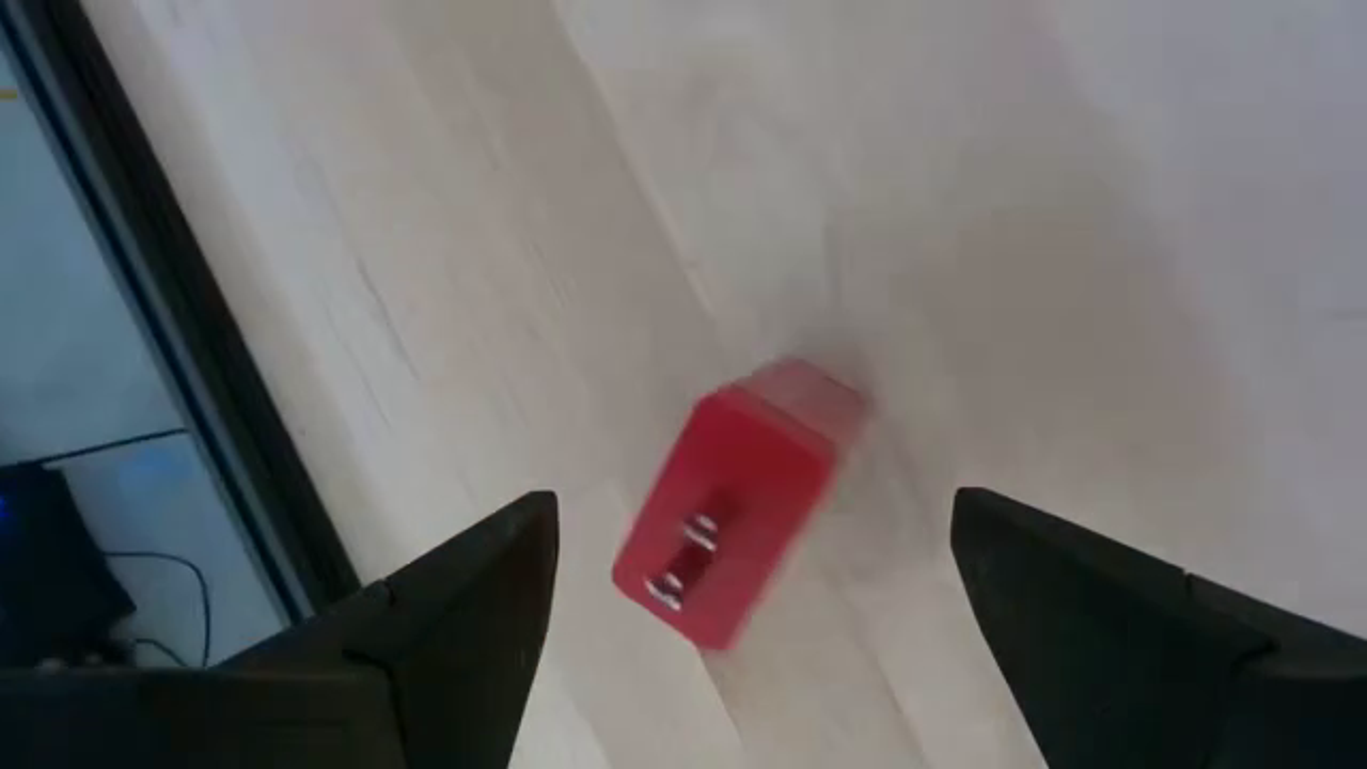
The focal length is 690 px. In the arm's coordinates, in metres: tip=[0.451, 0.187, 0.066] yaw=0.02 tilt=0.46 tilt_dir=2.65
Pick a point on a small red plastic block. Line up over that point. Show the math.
Small red plastic block: pixel (735, 513)
Going straight down, the gripper lands at: (774, 493)
Gap right in the picture ≈ -0.007 m
Gap up in the picture ≈ -0.005 m
Picture right, in the arm's axes = (cos(yaw), sin(yaw)) = (cos(0.02), sin(0.02)) = (1.000, 0.020)
Picture up, in the arm's axes = (-sin(yaw), cos(yaw)) = (-0.020, 1.000)
Move = gap right × picture right + gap up × picture up = -0.007 × (1.000, 0.020) + (-0.005) × (-0.020, 1.000) = (-0.007, -0.005) m
New position = tip + move = (0.451, 0.187) + (-0.007, -0.005) = (0.444, 0.182) m
Length of the move = √((-0.007)² + (-0.005)²) = 0.009 m
Lined up before moving (within 0.02 m)? 0.009 < 0.02, so yes
